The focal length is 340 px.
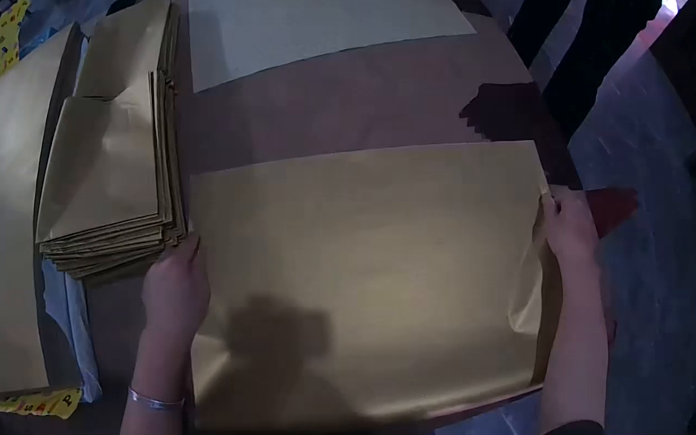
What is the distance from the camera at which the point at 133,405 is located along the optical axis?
0.255 m

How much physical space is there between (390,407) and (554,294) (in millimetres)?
243

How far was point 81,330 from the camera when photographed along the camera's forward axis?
323 mm

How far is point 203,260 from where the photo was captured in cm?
38.3

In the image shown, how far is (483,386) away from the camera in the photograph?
337mm

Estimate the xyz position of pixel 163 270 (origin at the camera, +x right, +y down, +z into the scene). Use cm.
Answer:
(-19.7, 5.3, 31.9)

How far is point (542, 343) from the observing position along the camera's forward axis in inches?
13.55

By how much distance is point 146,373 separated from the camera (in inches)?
10.71

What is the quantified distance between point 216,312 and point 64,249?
218 mm

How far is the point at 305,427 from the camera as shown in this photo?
12.50 inches

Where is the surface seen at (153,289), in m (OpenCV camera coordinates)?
(-0.207, 0.073, 0.311)

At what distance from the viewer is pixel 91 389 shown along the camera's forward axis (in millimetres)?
299

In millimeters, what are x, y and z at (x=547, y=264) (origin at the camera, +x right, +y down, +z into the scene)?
(258, 53, 376)

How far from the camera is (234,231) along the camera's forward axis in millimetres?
392
